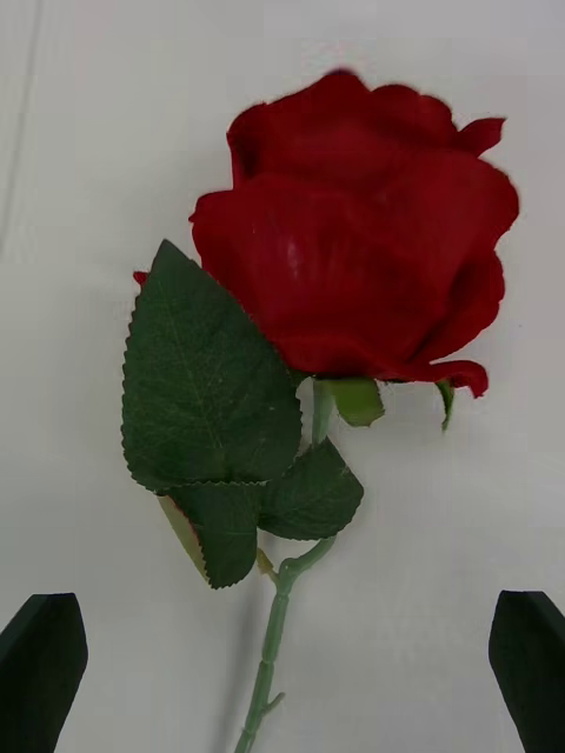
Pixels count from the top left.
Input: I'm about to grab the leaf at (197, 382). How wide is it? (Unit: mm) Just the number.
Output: 34
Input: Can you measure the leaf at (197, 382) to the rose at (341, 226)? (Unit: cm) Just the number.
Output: 4.5
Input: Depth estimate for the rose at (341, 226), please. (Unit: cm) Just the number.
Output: 8.6
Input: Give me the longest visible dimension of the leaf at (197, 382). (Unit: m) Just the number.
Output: 0.051
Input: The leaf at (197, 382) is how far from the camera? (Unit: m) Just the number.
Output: 0.103
